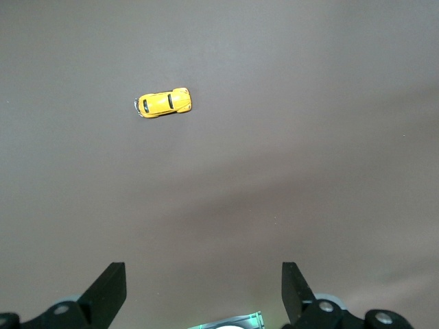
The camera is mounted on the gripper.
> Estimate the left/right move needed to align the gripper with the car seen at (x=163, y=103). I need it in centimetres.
10.5 cm left
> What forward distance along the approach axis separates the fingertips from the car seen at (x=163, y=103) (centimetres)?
37.5 cm
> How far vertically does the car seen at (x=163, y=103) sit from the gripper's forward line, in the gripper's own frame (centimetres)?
15.7 cm up
